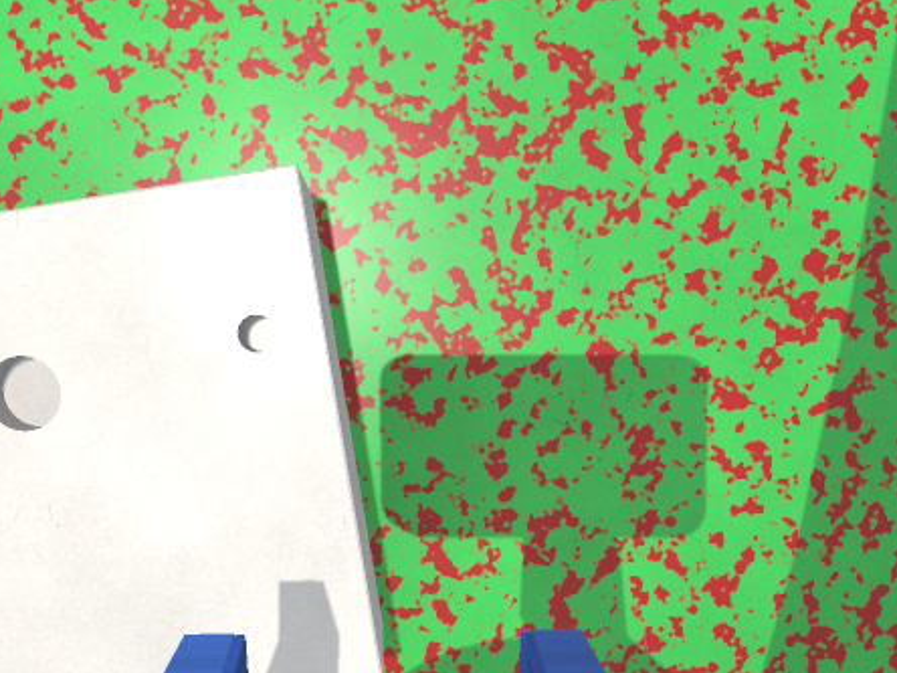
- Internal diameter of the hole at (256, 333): 0.3 in
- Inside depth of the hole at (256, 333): 0.4 in
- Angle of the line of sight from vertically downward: 5 deg
